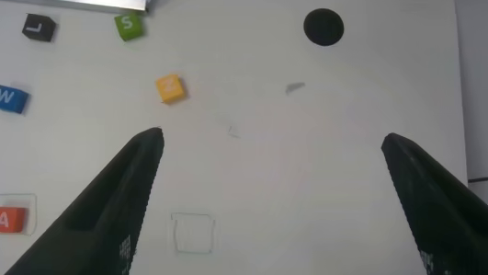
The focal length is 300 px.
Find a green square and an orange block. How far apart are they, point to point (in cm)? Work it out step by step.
Green square: at (128, 22), depth ~ 39.9 cm
Orange block: at (7, 217), depth ~ 35.3 cm
Difference in the image plane ~ 28.2 cm
Depth difference = 39.9 - 35.3 = 4.6 cm
Total distance = sqrt(difference in the image plane**2 + depth difference**2) = sqrt(28.2**2 + 4.6**2) = 28.6 cm
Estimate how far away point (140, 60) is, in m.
0.408
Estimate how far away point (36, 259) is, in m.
0.067
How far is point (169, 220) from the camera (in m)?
0.376
